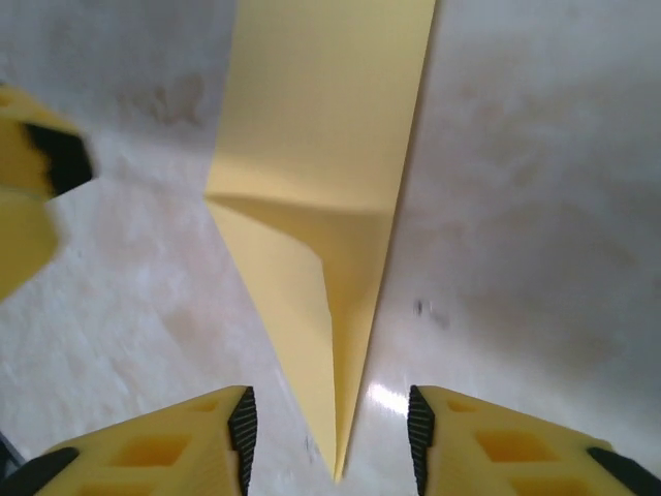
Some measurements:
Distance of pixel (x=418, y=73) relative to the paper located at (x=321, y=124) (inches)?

approximately 1.6 in

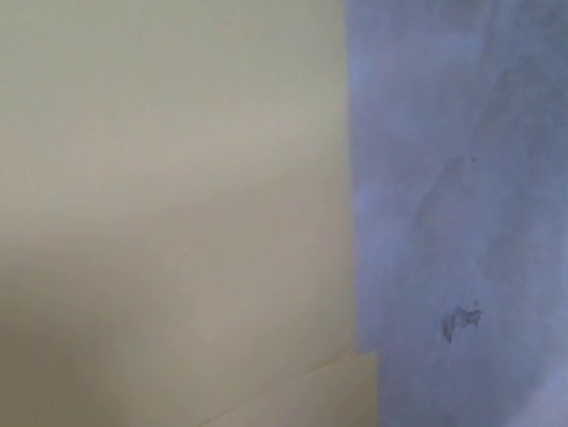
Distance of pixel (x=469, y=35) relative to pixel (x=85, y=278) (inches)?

approximately 3.7 in

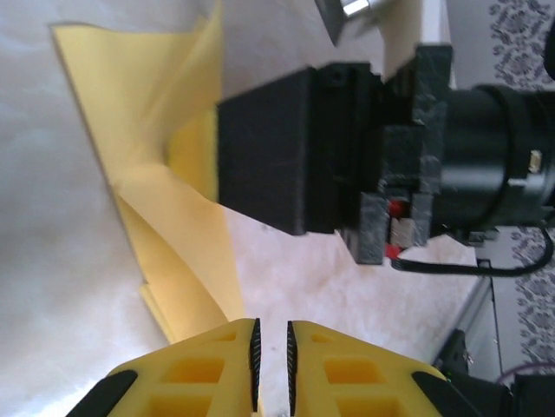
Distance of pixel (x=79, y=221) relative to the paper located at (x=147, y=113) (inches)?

approximately 2.1 in

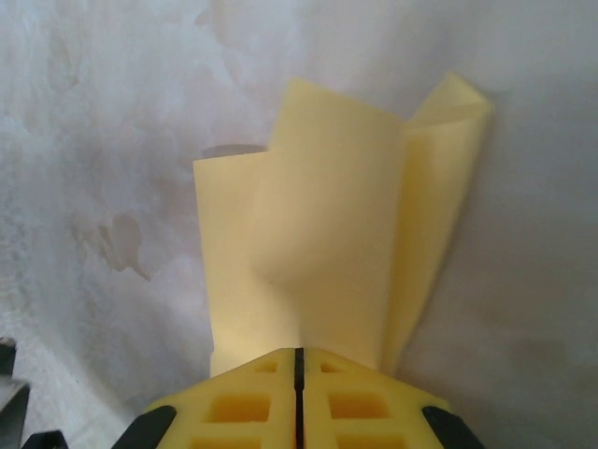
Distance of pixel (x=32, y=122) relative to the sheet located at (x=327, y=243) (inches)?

approximately 8.3 in

